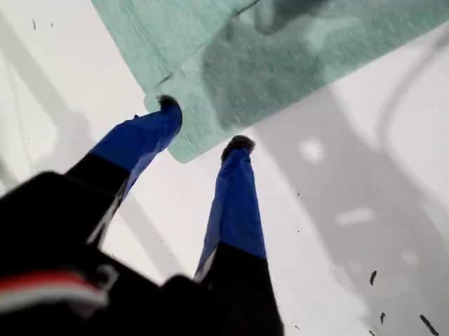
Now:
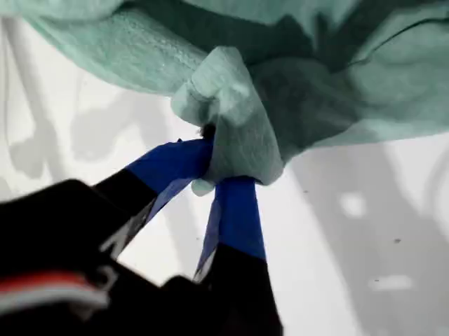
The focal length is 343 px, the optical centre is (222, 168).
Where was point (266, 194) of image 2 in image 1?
[189, 175]
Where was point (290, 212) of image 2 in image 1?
[210, 184]
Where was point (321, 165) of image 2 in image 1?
[215, 135]
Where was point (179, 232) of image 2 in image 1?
[142, 233]
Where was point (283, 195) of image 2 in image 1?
[201, 171]
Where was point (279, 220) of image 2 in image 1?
[206, 193]
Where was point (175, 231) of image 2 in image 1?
[139, 233]
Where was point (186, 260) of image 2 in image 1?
[156, 257]
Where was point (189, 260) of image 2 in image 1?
[158, 255]
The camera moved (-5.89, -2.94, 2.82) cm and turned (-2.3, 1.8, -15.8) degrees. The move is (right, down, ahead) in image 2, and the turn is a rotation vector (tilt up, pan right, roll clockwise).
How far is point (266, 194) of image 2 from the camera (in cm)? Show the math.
Same point in image 1: (189, 175)
Lens distortion: small
With the camera's turn undone = (189, 175) rotated by (2.3, -1.8, 15.8) degrees = (179, 151)
Shift in x = 179 - 266 = -87 px
Pixels from centre = 179 - 222 = -43 px
Depth = (focal length * move right - pixels from centre * move ahead) / shift = (343 * (-5.89) - (-43) * 2.82) / (-87) = (-2020.27 - (-121.26)) / (-87) = -1899.01 / (-87) = 21.8 cm
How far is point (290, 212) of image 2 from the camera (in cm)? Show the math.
Same point in image 1: (210, 184)
Lens distortion: small
With the camera's turn undone = (210, 184) rotated by (2.3, -1.8, 15.8) degrees = (197, 165)
Shift in x = 197 - 290 = -93 px
Pixels from centre = 197 - 222 = -25 px
Depth = (focal length * move right - pixels from centre * move ahead) / shift = (343 * (-5.89) - (-25) * 2.82) / (-93) = (-2020.27 - (-70.5)) / (-93) = -1949.77 / (-93) = 21.0 cm
